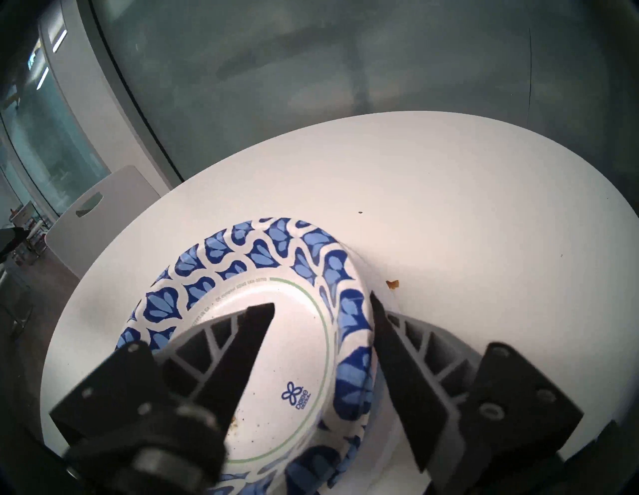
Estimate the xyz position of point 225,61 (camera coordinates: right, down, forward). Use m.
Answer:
(-0.286, -0.566, 0.687)

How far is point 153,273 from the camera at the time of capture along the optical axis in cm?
34.9

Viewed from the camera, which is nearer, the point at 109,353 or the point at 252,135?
the point at 109,353

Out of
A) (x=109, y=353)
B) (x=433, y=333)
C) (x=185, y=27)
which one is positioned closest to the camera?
(x=433, y=333)

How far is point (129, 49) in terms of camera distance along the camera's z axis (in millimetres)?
711

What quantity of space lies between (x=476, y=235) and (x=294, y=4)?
694 millimetres

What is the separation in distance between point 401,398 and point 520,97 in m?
0.75

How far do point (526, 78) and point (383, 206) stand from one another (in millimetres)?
554

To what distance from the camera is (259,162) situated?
21.36 inches

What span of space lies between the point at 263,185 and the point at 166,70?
0.74 m

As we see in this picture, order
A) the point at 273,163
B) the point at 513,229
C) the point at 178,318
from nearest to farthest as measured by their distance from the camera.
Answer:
the point at 178,318 → the point at 513,229 → the point at 273,163

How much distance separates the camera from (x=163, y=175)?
1.07 meters

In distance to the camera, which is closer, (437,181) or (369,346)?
(369,346)

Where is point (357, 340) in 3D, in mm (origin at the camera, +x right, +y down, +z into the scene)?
(18, 43, 104)

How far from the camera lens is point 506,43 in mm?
414

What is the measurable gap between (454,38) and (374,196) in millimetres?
488

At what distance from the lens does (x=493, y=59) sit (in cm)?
45.6

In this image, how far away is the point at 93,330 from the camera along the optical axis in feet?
0.96

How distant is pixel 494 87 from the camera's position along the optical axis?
1.642 ft

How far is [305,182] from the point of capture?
41.6 centimetres

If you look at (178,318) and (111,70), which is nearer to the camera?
(178,318)

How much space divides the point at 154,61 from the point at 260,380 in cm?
109.3

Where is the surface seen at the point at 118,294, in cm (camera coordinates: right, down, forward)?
(-30.4, 8.2, 33.5)
